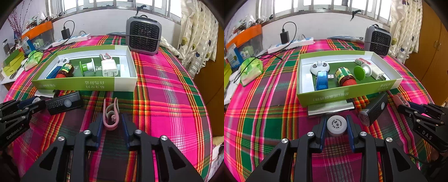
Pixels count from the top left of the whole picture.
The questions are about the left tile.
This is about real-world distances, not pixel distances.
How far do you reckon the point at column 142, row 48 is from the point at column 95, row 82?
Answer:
20.7 cm.
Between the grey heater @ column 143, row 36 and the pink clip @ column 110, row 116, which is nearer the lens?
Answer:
The pink clip.
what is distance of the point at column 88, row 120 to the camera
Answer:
12.5 cm.
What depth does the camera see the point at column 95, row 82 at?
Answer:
14.2 cm.
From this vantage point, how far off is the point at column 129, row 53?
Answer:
19.3 cm.
